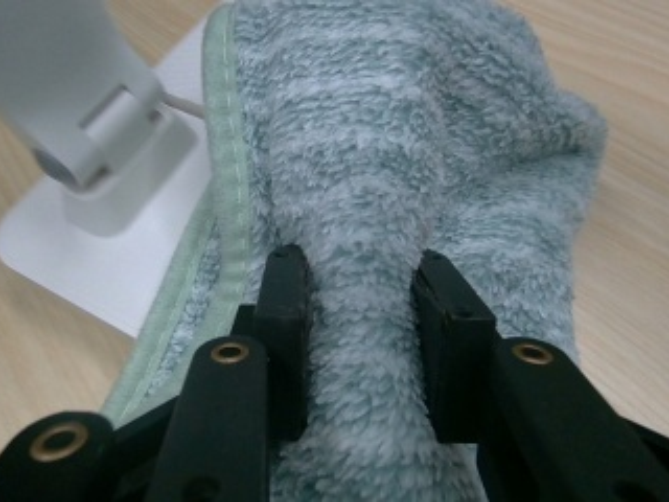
please estimate depth for the fluffy cloth at 394,210
Report lengths in cm. Answer: About 9.3 cm
Find the real distance, not the image one, between the fluffy cloth at 394,210 and pixel 500,216. Report lengths in cm. Answer: About 3.9 cm
Check: pixel 496,281 nearer than 5 cm to camera? Write 1 for yes and 0 for no. Answer: 0
Please tell me the depth of pixel 362,174 as seen from the camera. Report lengths in cm. Answer: About 9.4 cm
Am I right that pixel 7,308 is closer to the camera than pixel 452,465, or not? Write 1 for yes and 0 for no. Answer: 0
Work out how far pixel 325,260 is from the camera's viewpoint. Report lengths in cm. Answer: About 8.9 cm
